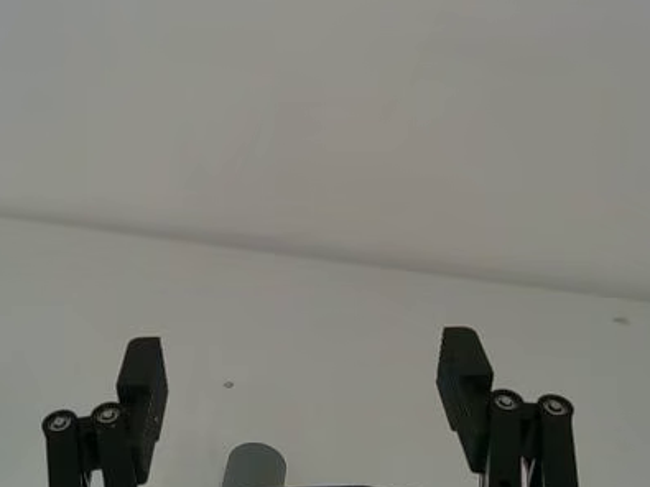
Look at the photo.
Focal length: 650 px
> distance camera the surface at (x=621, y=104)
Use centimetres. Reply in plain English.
The camera sees the surface at (x=621, y=104) at a depth of 45.8 cm.
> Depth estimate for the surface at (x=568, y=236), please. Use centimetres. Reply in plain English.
The estimated depth of the surface at (x=568, y=236) from the camera is 51.2 cm.
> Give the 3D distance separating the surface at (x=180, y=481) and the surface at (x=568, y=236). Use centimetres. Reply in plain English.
The surface at (x=180, y=481) and the surface at (x=568, y=236) sit about 34.7 cm from each other.
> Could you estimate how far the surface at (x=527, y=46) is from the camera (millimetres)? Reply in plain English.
Looking through the camera, the surface at (x=527, y=46) is about 448 mm away.
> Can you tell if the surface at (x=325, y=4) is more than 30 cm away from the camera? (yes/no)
Yes
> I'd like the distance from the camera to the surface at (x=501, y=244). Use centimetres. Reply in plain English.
The distance from the camera to the surface at (x=501, y=244) is 52.2 cm.
